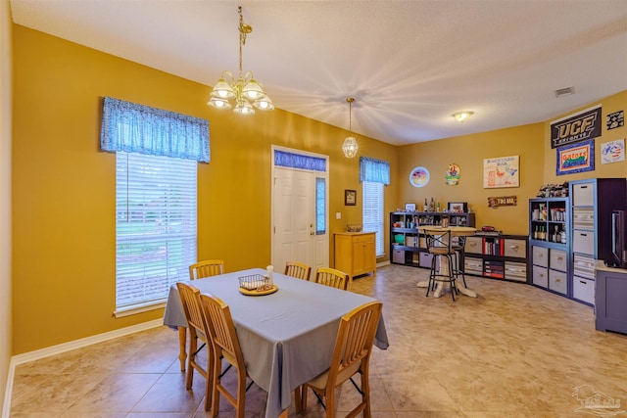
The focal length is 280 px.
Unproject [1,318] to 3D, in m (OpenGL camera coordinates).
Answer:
(-2.06, -0.72, -1.84)

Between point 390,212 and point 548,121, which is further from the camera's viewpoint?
point 390,212

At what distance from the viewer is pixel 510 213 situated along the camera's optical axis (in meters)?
5.55

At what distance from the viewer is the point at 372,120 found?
16.9 feet

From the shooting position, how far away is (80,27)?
2.53 m

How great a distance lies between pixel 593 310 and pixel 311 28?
4951 millimetres

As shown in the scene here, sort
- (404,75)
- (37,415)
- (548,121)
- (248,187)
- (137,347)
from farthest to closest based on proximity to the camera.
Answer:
1. (548,121)
2. (248,187)
3. (404,75)
4. (137,347)
5. (37,415)

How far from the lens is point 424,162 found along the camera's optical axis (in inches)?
265

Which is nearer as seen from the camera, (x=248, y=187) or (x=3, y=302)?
(x=3, y=302)

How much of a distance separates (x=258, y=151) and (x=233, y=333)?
122 inches

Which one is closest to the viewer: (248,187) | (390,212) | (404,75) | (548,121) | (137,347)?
(137,347)

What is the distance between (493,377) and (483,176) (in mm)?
4624

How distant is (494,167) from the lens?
572 cm

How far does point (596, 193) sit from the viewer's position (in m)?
3.72

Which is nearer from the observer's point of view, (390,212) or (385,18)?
(385,18)

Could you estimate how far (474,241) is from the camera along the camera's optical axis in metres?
5.57

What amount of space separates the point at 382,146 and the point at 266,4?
493cm

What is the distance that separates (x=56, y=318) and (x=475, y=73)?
515cm

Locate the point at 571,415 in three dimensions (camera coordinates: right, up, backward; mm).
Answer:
(1734, -1388, -1873)

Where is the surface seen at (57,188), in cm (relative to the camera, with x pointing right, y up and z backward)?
(-243, 20, -264)

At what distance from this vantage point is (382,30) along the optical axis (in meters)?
2.52

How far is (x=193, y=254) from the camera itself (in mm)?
3520

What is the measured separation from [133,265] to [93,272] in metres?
0.35
